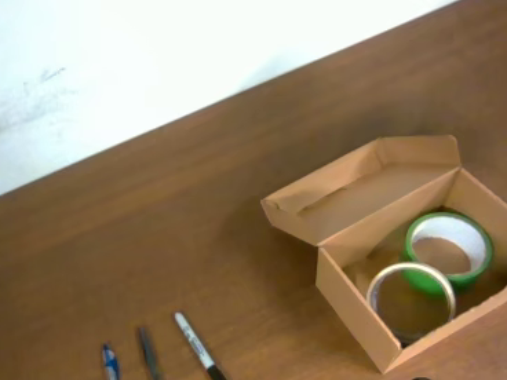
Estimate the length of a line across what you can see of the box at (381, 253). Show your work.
Actual size ≈ 21.0 cm
Edges: (324, 295), (479, 183)
Size in pixels = √((479 - 324)² + (295 - 183)²) = 191 px
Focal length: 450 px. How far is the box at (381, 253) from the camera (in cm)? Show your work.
Distance from the camera = focal length · actual size / size in pixels = 450 · 21.0 / 191 = 49.5 cm
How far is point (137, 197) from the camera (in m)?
0.711
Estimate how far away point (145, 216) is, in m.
0.689
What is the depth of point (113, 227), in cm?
69.1
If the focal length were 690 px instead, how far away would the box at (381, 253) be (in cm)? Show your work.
Distance from the camera = focal length · actual size / size in pixels = 690 · 21.0 / 191 = 75.9 cm
